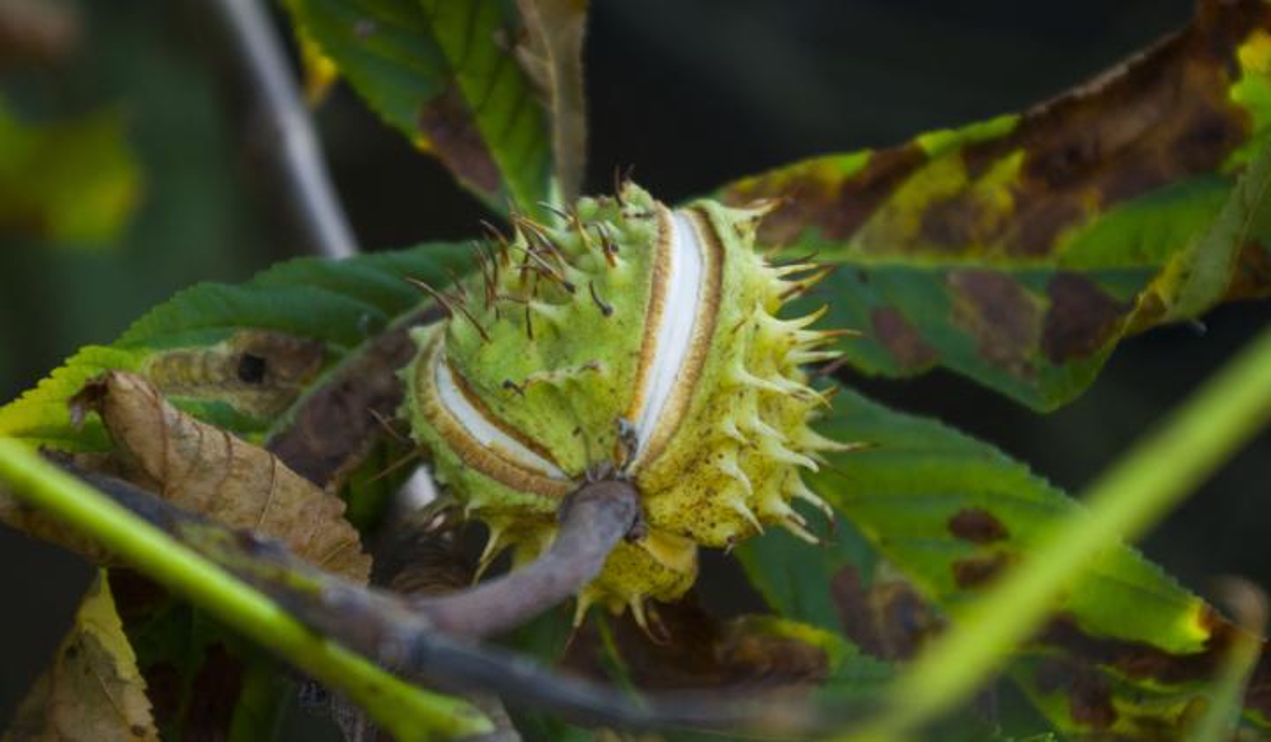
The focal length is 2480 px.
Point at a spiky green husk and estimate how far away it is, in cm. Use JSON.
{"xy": [597, 373], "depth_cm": 32.8}
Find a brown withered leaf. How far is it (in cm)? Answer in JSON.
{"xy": [221, 474], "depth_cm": 33.0}
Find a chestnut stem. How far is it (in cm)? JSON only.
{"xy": [548, 571], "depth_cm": 28.7}
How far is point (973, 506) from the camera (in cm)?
39.3
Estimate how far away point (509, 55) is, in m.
0.410
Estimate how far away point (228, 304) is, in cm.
37.6
